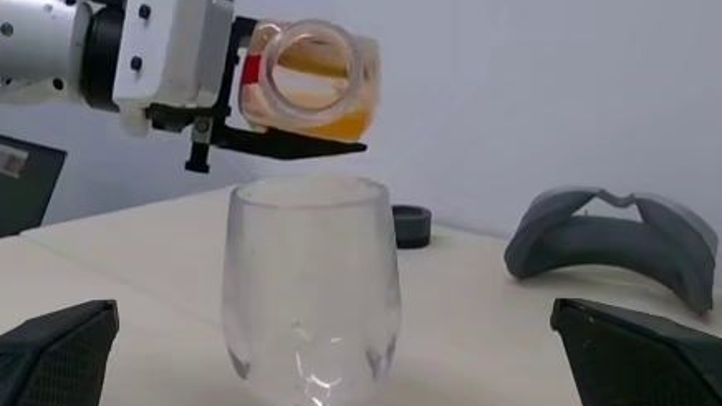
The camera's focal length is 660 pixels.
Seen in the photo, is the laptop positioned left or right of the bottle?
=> Left.
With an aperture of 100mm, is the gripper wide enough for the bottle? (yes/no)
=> Yes.
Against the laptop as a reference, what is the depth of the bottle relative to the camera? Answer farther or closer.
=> Closer.
